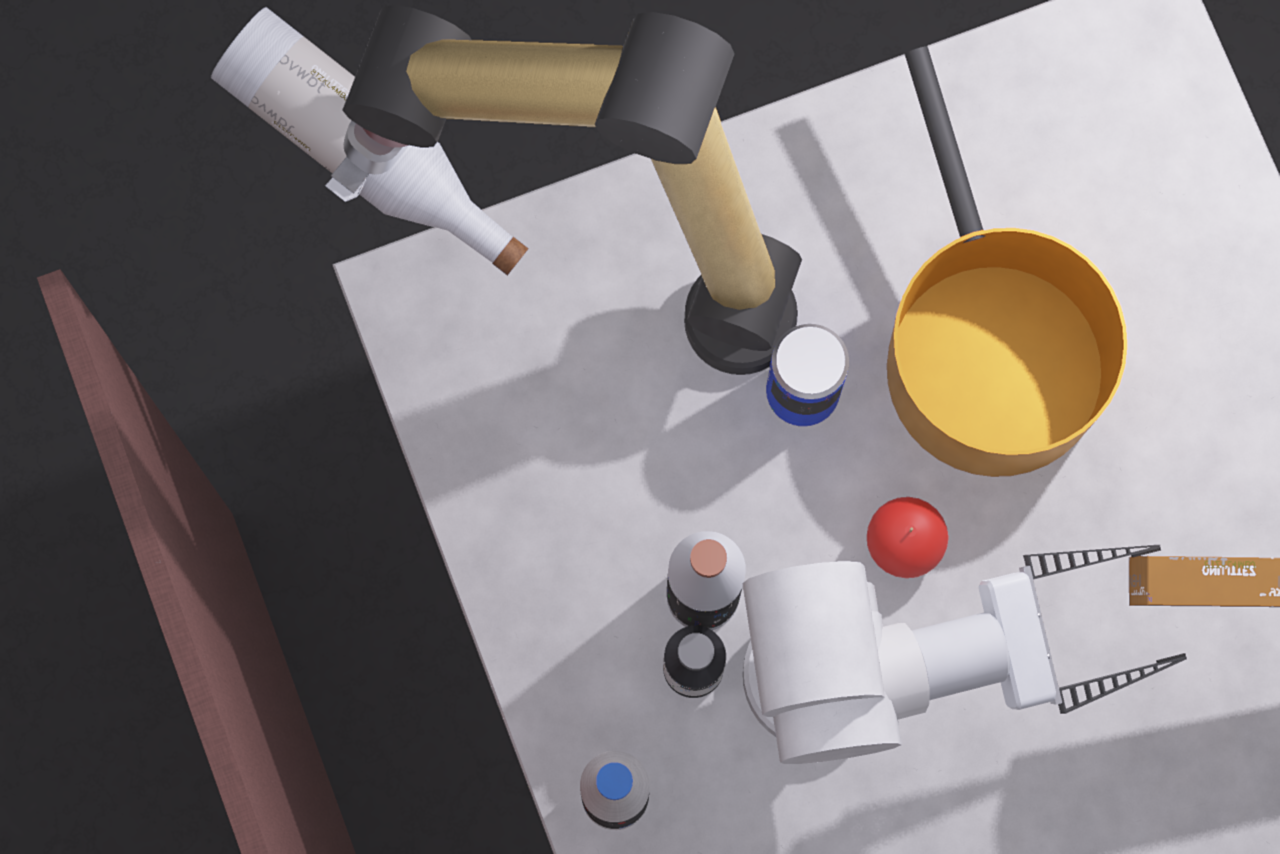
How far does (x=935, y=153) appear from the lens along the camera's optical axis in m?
2.66

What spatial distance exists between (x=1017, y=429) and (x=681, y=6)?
46.40 inches

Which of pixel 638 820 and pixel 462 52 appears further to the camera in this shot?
pixel 638 820

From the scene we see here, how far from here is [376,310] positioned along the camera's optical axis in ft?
9.03

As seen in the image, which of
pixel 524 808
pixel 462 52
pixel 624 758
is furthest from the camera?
pixel 524 808

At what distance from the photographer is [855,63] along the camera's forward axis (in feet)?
12.26

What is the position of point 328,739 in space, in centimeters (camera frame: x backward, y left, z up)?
(-356.4, 36.1, -36.2)

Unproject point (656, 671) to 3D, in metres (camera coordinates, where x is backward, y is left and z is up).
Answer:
(-2.687, -0.014, -0.214)

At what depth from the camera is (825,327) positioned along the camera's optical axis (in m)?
2.63

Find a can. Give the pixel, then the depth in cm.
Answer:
(807, 374), 261.7 cm

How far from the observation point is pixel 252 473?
3.63 meters

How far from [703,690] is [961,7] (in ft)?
4.52

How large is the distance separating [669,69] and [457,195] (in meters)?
0.49

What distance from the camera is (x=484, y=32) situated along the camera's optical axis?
374.2 cm

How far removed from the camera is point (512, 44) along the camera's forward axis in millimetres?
2259

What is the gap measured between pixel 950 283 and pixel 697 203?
19.00 inches

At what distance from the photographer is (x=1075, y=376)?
107.83 inches

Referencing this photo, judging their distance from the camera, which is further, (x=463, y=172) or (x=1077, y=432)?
(x=463, y=172)
